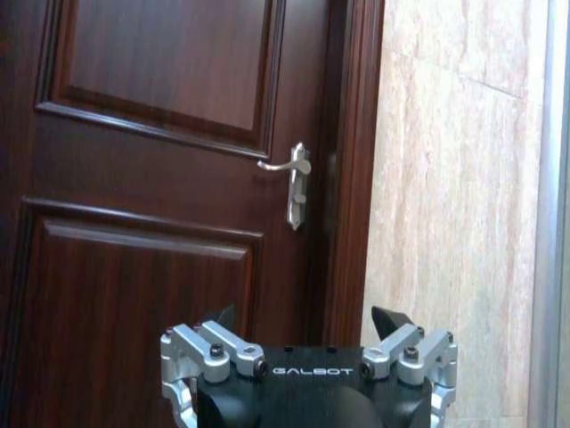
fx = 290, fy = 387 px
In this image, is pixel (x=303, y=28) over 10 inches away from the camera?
Yes
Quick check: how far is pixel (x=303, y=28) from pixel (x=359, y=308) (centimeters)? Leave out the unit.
49.2
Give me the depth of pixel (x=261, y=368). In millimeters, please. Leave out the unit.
122
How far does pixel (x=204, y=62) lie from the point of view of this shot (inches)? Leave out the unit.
24.1
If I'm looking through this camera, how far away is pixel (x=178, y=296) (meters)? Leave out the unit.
0.589
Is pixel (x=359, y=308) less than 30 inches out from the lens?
Yes
